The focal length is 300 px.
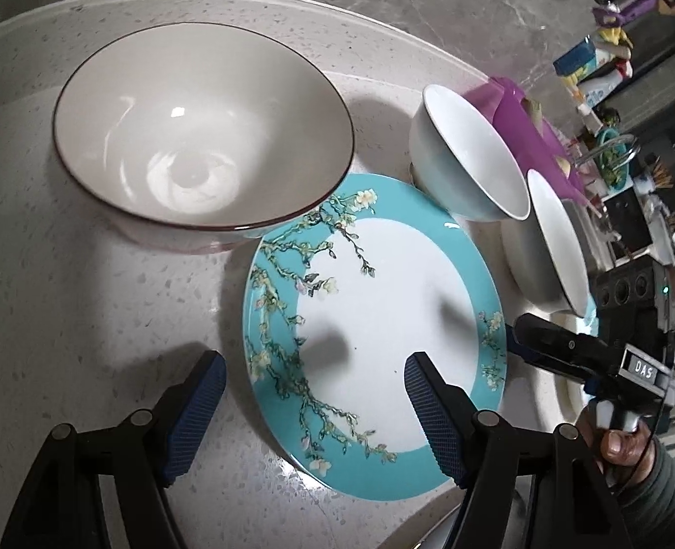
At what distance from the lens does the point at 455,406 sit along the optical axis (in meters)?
0.082

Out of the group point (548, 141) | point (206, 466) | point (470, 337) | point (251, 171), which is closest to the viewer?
point (206, 466)

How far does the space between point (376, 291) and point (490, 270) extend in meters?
0.143

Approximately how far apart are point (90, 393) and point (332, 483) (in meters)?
0.116

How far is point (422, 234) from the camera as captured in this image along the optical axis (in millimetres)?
204

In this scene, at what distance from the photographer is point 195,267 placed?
0.130 m

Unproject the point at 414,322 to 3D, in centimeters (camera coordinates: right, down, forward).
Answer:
(4.9, 3.0, 18.7)

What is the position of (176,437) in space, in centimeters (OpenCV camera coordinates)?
(-4.2, 4.4, 6.4)

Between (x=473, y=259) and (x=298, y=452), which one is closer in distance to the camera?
(x=298, y=452)

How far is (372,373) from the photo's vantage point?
6.34 inches

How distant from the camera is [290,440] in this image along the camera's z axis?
11.6 cm

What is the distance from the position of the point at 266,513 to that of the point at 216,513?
0.024 metres

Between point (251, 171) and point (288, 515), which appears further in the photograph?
point (251, 171)

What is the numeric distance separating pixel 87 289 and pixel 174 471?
9.1 cm

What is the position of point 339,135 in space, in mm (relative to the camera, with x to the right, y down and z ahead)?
(2, -61, 125)

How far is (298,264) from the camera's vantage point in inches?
5.89

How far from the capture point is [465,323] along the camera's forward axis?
211 millimetres

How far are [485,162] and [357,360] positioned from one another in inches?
8.10

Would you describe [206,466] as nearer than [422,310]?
Yes

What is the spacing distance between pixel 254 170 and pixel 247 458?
0.148 metres

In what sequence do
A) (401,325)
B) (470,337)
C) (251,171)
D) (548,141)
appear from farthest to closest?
(548,141) → (470,337) → (401,325) → (251,171)

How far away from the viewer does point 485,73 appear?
0.301 m

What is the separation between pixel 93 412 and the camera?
8.7cm
